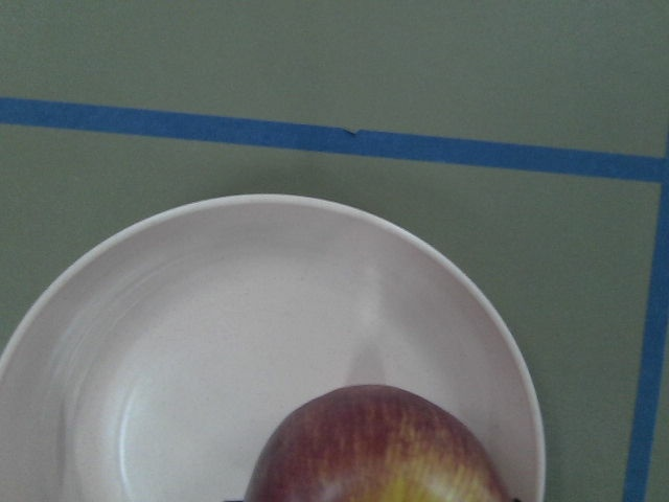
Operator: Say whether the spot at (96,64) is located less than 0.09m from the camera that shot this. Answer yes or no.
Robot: no
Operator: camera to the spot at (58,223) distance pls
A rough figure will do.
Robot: about 19cm
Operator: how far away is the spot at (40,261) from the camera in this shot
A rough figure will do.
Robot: about 19cm
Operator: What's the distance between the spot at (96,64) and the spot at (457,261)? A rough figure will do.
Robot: about 16cm
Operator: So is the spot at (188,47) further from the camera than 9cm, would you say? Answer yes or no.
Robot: yes
